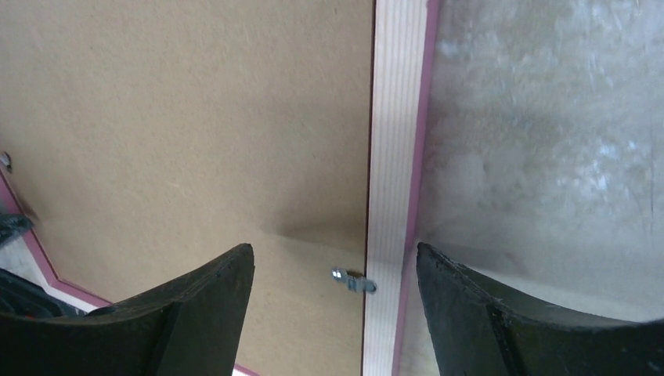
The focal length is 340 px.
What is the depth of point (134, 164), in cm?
19.9
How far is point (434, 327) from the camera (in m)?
0.122
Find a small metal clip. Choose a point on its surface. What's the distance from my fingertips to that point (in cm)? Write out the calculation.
Where the fingertips would meet: pixel (334, 253), depth ≈ 14.8 cm
Small metal clip: pixel (360, 285), depth ≈ 16.4 cm
Forward = object depth - fingertip depth = 16.4 - 14.8 = 1.6 cm
Right of the fingertips ≈ 1.3 cm
Down from the fingertips ≈ 1.9 cm
Straight-line distance = √(forward² + right² + down²) = √(1.6² + 1.3² + 1.9²) = 2.8 cm
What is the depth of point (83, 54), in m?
0.178
